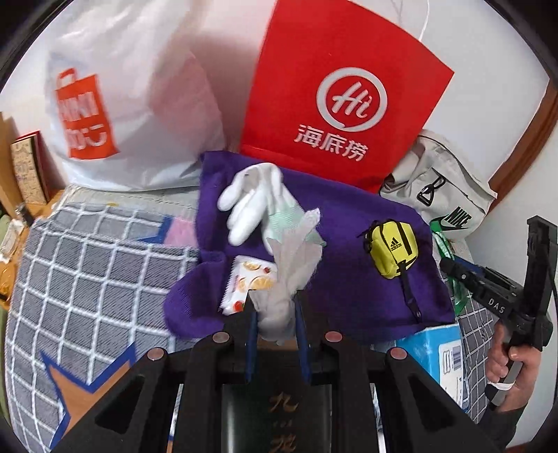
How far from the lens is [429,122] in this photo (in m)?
0.299

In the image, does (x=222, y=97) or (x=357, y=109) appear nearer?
(x=357, y=109)

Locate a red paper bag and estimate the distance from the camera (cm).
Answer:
[345,94], 18.8 cm

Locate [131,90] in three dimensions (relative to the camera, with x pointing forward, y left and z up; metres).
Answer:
(0.105, 0.111, 0.116)

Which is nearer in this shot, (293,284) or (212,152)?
(293,284)

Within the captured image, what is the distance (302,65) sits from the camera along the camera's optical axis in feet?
0.542

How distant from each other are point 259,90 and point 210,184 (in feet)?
0.400

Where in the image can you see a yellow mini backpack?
(392,249)

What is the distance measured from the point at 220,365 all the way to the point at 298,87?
9.77 inches

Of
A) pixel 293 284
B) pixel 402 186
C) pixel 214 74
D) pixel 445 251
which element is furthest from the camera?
pixel 402 186

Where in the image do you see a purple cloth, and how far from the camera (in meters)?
(349, 251), 0.271 meters

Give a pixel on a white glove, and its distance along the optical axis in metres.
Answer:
(251, 202), 0.195 metres

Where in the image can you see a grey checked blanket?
[87,272]

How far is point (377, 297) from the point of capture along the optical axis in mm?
244

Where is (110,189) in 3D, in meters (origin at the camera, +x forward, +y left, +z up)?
(0.210, 0.213, 0.068)

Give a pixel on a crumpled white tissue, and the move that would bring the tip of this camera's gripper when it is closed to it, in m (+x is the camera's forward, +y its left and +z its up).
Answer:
[296,258], offset (0.013, -0.015, 0.024)

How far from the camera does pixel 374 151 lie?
0.822ft

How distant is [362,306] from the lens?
0.232 meters

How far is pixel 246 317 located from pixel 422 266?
1.028ft

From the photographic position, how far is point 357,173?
0.284m

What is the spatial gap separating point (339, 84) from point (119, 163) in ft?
0.815

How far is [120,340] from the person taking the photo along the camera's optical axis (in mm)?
145

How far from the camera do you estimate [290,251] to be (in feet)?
0.478
